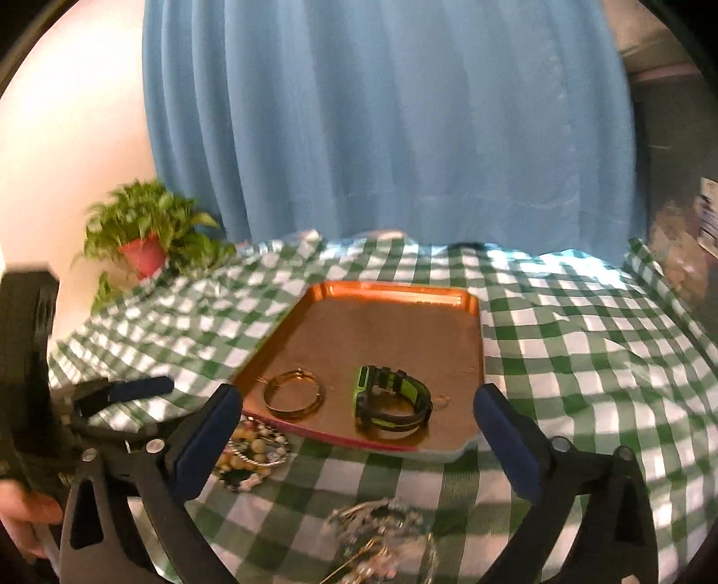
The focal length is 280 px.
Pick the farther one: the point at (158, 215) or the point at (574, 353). The point at (158, 215).
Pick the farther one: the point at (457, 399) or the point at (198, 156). The point at (198, 156).
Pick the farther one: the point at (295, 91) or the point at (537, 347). The point at (295, 91).
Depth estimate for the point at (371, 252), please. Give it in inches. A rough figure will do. About 22 inches.
